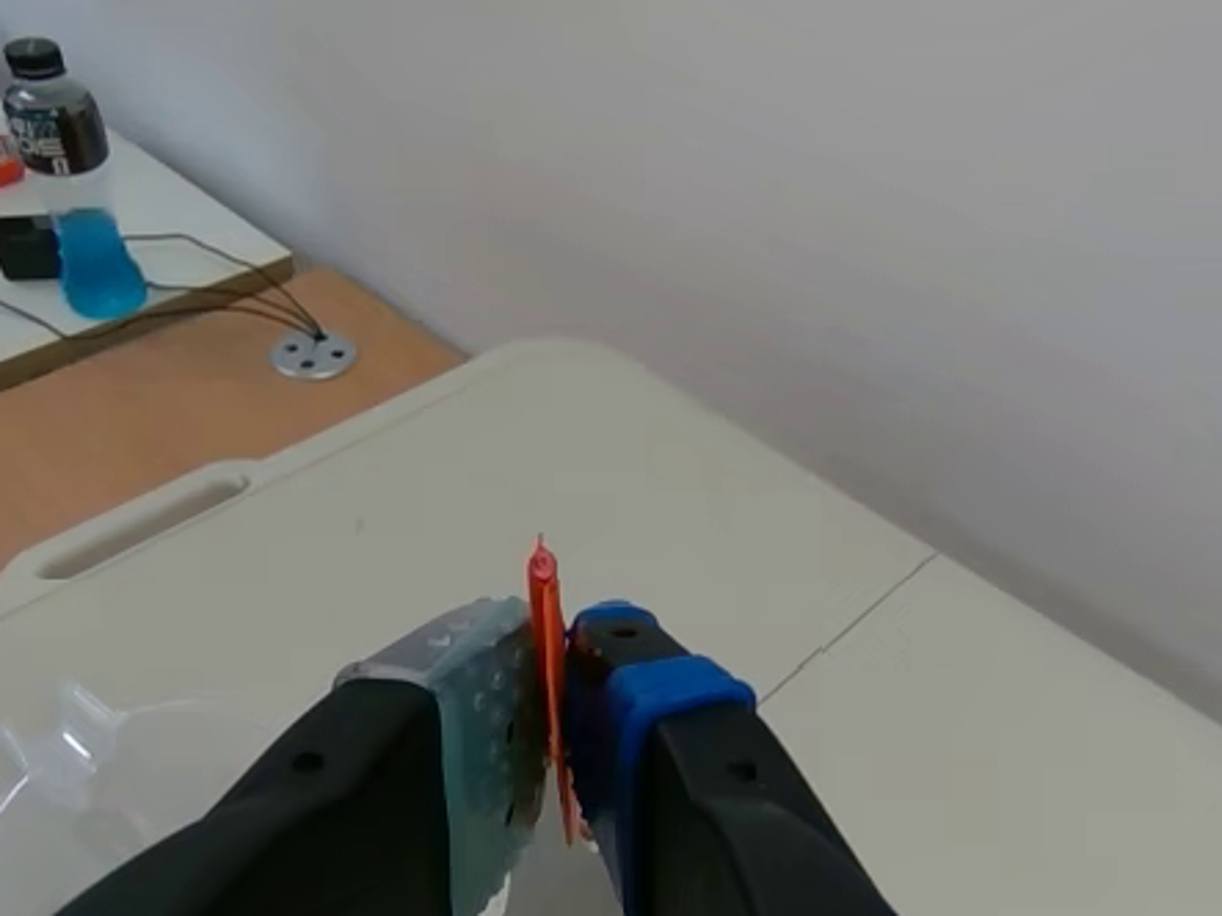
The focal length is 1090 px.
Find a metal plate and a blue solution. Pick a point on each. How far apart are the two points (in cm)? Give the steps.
Metal plate: at (299, 354), depth: about 95.7 cm
Blue solution: at (103, 280), depth: about 94.8 cm
Gap in the image plane: about 18.5 cm
Depth gap = 95.7 - 94.8 = 0.9 cm
Distance = sqrt(gap in the image plane^2 + depth gap^2) = sqrt(18.5^2 + 0.9^2) = 18.5 cm
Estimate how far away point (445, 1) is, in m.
0.774
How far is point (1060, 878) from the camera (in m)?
0.421
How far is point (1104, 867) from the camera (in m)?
0.425
